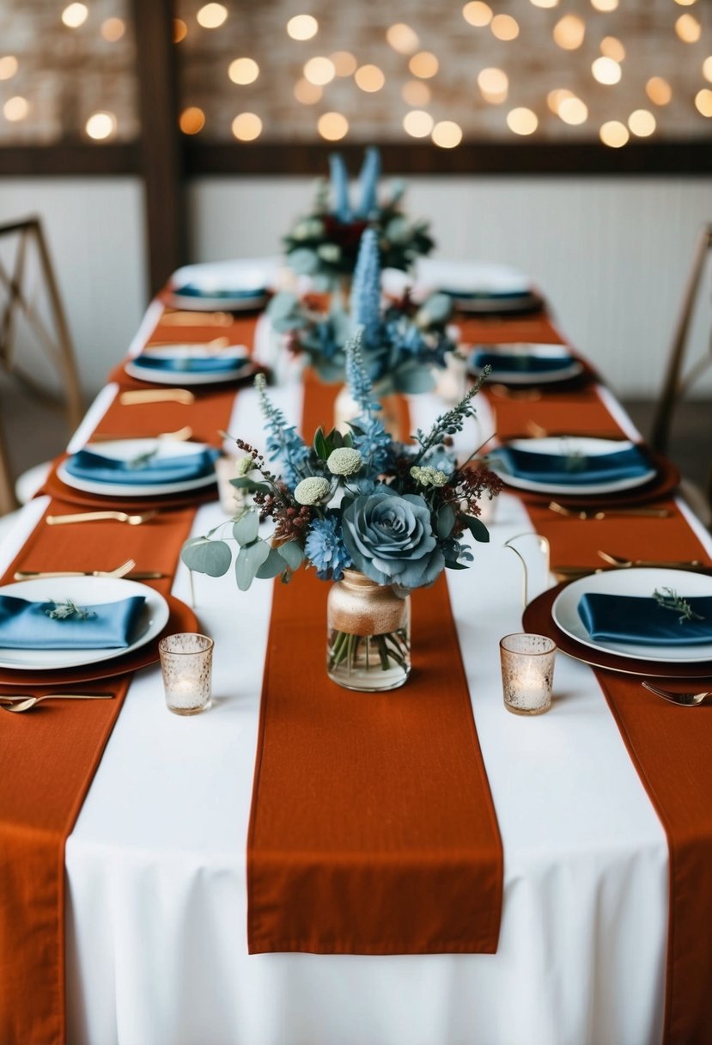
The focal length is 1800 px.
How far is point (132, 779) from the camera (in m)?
2.05
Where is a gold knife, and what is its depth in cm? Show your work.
Position in the image: (88, 574)
Opposite edges: (13, 575), (167, 575)
Size in pixels = 167 - 13 = 154 px
Real size ~ 21.4 cm
Distance from the camera = focal length * real size / size in pixels = 1800 * 21.4 / 154 = 250.1 cm
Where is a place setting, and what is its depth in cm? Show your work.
Position in the image: (582, 472)
Opposite edges: (487, 461), (678, 479)
Size in pixels = sqrt((678 - 487)**2 + (479 - 461)**2) = 192 px
Real size ~ 30.4 cm
Distance from the camera = focal length * real size / size in pixels = 1800 * 30.4 / 192 = 285.0 cm
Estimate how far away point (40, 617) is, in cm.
229.7
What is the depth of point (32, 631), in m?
2.27
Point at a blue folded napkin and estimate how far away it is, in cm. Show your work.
Position in the image: (571, 465)
Opposite edges: (489, 457), (648, 467)
Size in pixels = sqrt((648 - 489)**2 + (467 - 457)**2) = 159 px
Real size ~ 25.1 cm
Distance from the camera = focal length * real size / size in pixels = 1800 * 25.1 / 159 = 284.2 cm
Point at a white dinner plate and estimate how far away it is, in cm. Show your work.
Position in the image: (571, 449)
Opposite edges: (488, 461), (654, 469)
Size in pixels = sqrt((654 - 488)**2 + (469 - 461)**2) = 166 px
Real size ~ 27.8 cm
Distance from the camera = focal length * real size / size in pixels = 1800 * 27.8 / 166 = 301.4 cm
